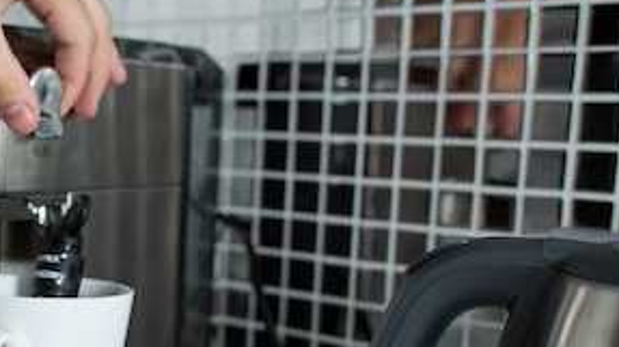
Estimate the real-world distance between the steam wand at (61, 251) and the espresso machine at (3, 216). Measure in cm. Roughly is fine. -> 7 centimetres.
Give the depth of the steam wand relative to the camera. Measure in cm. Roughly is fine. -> 65 centimetres.
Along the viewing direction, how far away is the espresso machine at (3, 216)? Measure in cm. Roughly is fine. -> 71 centimetres.
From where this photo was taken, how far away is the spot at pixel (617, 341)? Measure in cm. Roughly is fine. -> 54 centimetres.
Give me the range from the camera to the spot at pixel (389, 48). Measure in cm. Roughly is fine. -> 81 centimetres.
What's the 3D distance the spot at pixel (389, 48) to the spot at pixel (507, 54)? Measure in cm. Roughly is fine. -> 7 centimetres.
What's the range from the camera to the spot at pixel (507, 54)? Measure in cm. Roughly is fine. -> 76 centimetres.
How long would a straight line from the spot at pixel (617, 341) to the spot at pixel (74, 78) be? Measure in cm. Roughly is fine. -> 29 centimetres.
